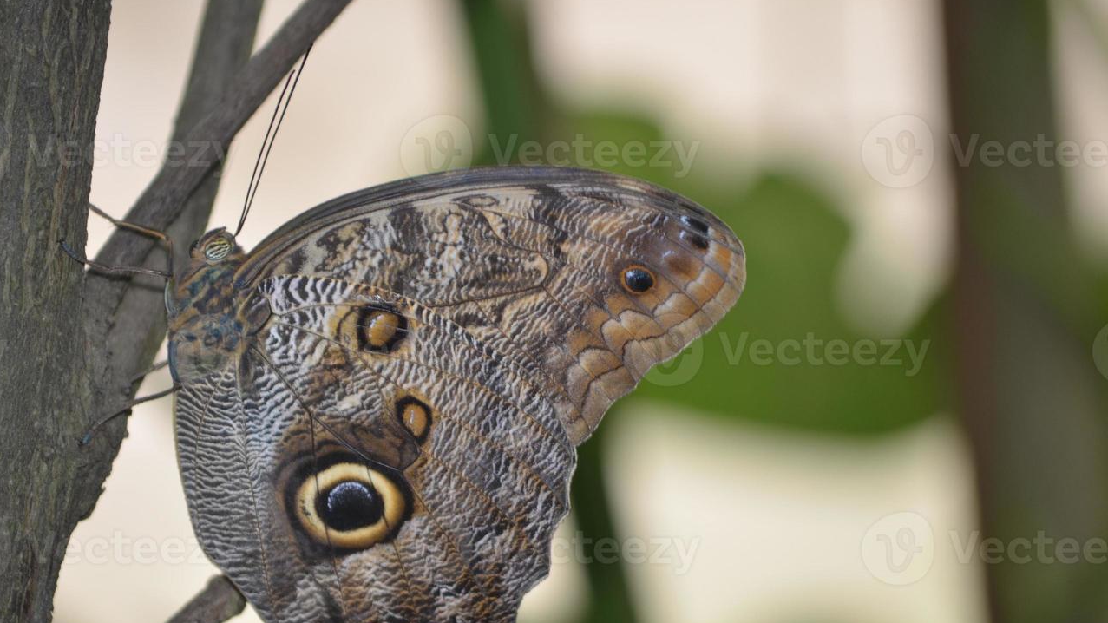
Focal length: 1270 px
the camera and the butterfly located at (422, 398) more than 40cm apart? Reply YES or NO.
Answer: NO
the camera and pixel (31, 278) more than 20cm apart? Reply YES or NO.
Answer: NO
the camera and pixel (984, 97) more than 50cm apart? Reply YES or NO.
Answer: NO
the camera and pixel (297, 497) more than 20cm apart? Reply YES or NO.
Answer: NO
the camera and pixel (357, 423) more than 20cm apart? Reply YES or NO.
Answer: NO
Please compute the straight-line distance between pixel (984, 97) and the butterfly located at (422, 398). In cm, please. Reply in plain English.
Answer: The real-world distance between pixel (984, 97) and the butterfly located at (422, 398) is approximately 10.9cm.
